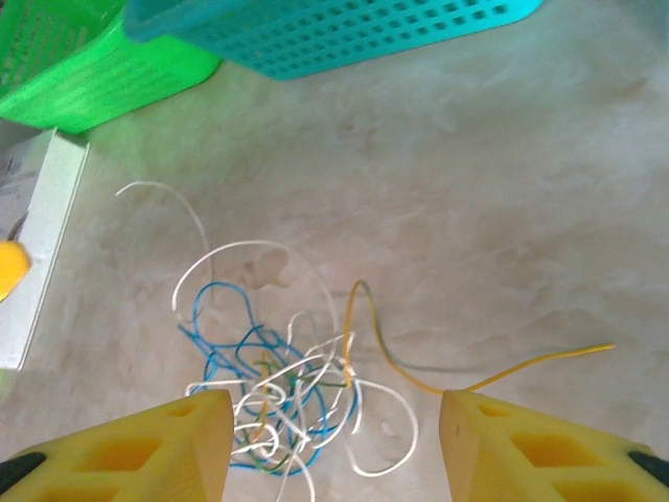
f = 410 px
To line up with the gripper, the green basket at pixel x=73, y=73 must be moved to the right in this image.
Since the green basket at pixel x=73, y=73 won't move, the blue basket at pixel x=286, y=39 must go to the left in the image to meet it.
